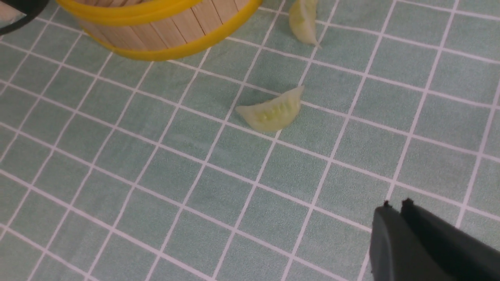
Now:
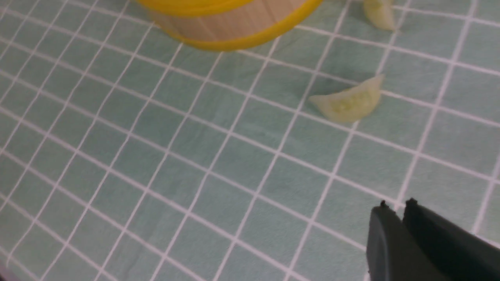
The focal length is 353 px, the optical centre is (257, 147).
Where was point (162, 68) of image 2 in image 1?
[91, 78]
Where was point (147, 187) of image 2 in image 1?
[71, 204]
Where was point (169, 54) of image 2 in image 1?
[98, 63]
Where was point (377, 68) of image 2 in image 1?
[299, 80]
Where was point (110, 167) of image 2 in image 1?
[32, 184]
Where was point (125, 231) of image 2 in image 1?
[46, 252]
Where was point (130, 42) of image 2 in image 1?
[58, 50]
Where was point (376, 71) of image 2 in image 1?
[298, 83]
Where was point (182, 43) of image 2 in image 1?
[112, 53]
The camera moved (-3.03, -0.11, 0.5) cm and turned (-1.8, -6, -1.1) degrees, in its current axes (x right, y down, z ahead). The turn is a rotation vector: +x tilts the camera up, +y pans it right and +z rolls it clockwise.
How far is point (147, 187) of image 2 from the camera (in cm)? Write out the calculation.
Match in image 1: (71, 204)
Lens distortion: small
Without the rotation = (71, 204) rotated by (1.8, 6, 1.1) degrees = (116, 187)
Parallax in x = 116 - 147 = -31 px
Pixels from centre = 116 - 257 = -141 px
Depth = (focal length · move right - pixels from centre · move ahead) / parallax = (353 · (-3.03) - (-141) · 0.5) / (-31) = (-1069.59 - (-70.5)) / (-31) = -999.09 / (-31) = 32.2 cm
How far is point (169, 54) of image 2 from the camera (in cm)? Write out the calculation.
Match in image 1: (98, 63)
Lens distortion: small
Without the rotation = (98, 63) rotated by (1.8, 6, 1.1) degrees = (141, 52)
Parallax in x = 141 - 169 = -28 px
Pixels from centre = 141 - 257 = -116 px
Depth = (focal length · move right - pixels from centre · move ahead) / parallax = (353 · (-3.03) - (-116) · 0.5) / (-28) = (-1069.59 - (-58)) / (-28) = -1011.59 / (-28) = 36.1 cm
